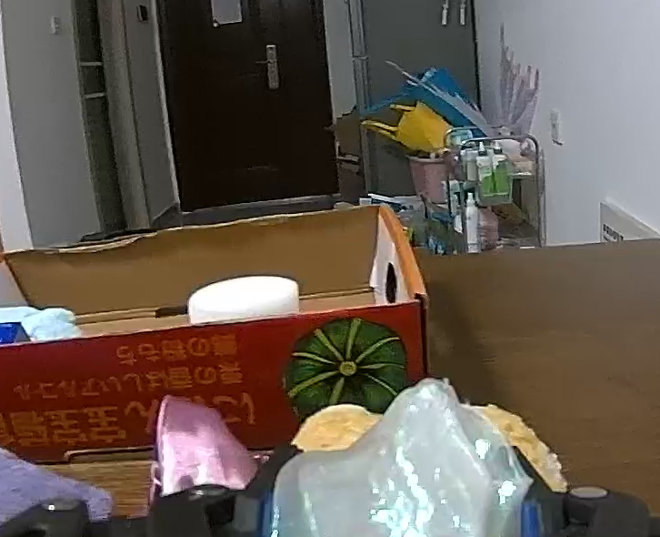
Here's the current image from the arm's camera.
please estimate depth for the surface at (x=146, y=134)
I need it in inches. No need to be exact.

Approximately 172 inches.

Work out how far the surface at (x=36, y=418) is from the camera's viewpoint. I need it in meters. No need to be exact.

I'd say 0.32 meters.

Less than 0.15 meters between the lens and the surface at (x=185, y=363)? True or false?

False.

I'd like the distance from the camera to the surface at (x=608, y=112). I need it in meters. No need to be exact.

That's 1.38 meters.

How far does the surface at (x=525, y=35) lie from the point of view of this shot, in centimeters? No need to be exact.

Somewhere near 201 centimeters.

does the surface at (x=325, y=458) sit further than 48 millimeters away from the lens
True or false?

True.

